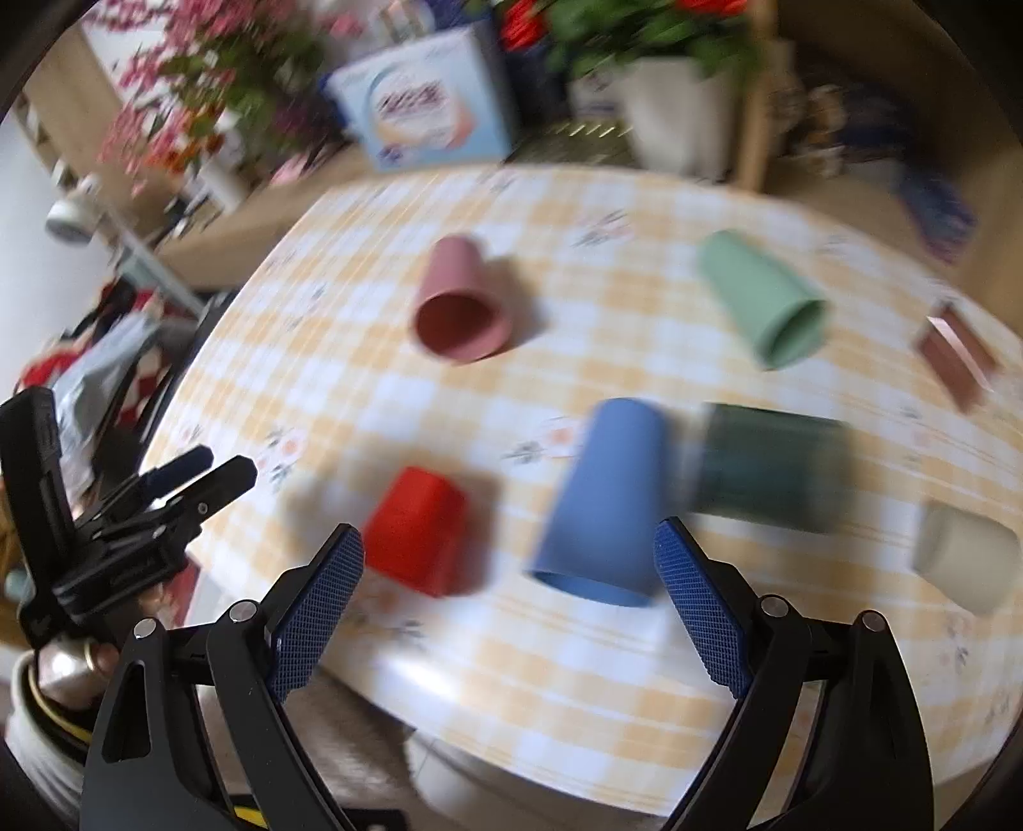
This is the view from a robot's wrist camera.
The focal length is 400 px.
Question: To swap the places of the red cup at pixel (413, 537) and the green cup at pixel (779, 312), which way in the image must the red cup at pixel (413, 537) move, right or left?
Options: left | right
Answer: right

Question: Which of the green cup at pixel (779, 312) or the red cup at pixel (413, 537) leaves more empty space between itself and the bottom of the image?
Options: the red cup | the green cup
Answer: the green cup

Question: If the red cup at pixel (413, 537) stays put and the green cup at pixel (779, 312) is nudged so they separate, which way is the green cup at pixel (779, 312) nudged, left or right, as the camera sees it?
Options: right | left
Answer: right

